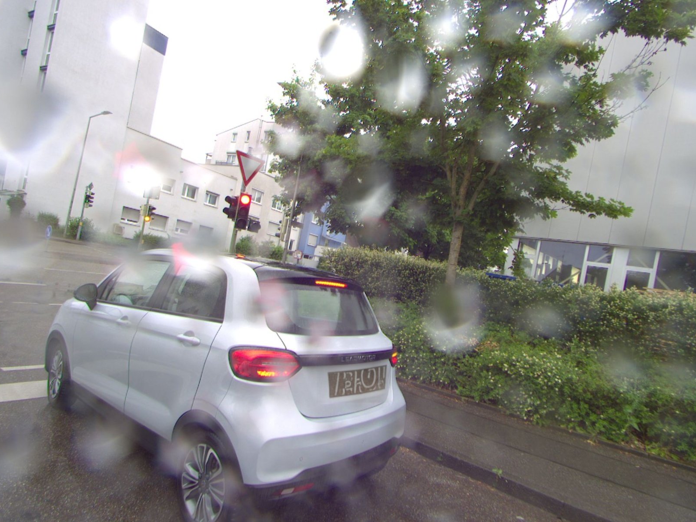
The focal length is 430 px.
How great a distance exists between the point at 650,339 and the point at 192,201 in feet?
129

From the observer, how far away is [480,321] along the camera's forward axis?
804 centimetres

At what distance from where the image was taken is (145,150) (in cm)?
3543

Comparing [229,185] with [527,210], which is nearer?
[527,210]

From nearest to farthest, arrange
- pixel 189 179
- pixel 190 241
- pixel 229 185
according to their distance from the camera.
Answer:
pixel 190 241
pixel 189 179
pixel 229 185

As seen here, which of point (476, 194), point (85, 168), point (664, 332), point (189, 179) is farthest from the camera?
point (189, 179)

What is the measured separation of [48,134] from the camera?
28907 mm

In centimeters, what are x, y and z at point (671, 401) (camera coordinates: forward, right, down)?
(483, 356, 149)

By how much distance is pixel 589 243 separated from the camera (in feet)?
51.1

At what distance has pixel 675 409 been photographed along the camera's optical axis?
4848 mm

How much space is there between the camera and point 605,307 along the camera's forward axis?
667cm

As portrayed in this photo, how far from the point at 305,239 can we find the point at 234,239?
1212 centimetres

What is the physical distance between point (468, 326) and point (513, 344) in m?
1.08

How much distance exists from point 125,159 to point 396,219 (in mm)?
28062

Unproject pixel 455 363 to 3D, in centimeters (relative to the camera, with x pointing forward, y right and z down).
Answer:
(638, 158, 145)

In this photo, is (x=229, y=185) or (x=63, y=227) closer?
(x=63, y=227)

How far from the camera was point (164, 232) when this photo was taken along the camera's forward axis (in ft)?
125

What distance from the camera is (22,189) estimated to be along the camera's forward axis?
1155 inches

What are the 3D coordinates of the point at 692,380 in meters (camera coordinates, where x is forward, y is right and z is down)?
(5.50, 4.30, 1.45)

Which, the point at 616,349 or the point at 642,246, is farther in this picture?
the point at 642,246

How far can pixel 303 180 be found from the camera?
54.8 ft

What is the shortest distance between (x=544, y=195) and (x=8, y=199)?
35.4 m

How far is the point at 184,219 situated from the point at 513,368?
1504 inches
